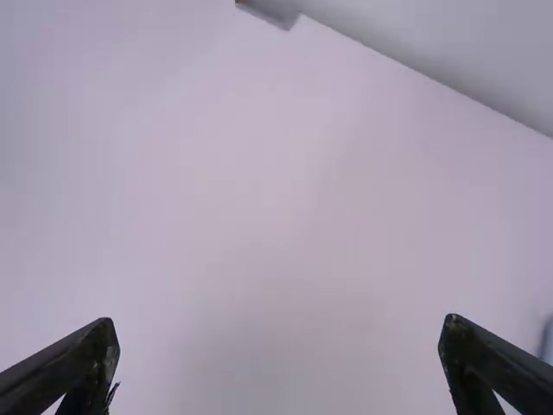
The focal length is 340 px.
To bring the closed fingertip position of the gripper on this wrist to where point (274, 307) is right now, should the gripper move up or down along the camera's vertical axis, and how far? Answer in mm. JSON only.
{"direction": "down", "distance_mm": 36}

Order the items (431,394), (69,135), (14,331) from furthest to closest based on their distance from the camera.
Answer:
(69,135)
(431,394)
(14,331)

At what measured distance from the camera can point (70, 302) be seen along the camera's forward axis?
0.23m

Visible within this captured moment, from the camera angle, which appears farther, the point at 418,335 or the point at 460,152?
the point at 460,152

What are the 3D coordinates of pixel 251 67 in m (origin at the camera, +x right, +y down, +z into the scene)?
(-0.025, -0.137, 0.321)

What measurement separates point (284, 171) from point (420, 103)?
16.4 centimetres

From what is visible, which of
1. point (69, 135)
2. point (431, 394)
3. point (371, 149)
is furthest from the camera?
point (371, 149)

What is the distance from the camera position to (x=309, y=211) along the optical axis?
28.2cm

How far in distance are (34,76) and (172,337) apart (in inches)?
9.68

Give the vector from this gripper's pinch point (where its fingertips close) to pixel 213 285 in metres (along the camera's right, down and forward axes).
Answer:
(-0.048, 0.020, 0.155)

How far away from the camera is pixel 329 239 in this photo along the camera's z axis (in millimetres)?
276

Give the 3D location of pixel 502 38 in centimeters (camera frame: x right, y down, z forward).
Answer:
(21.3, -16.4, 31.8)

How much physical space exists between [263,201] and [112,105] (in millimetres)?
152

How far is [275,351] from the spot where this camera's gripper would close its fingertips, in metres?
0.16

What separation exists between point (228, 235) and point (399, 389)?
17.0cm

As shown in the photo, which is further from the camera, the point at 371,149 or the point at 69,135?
the point at 371,149

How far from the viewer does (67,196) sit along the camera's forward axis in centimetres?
25.5

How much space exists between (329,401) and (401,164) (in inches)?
8.14

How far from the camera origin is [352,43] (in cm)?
35.1

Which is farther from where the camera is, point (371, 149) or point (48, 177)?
point (371, 149)

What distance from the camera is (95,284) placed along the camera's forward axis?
23.8 centimetres

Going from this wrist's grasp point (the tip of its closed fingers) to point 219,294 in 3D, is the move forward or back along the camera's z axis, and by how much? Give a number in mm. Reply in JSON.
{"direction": "forward", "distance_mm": 154}

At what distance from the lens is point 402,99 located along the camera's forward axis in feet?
1.11

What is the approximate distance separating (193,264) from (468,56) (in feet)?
1.12

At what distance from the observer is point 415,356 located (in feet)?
0.84

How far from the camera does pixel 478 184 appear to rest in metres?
0.32

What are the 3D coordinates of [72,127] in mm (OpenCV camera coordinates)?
(-167, -68, 273)
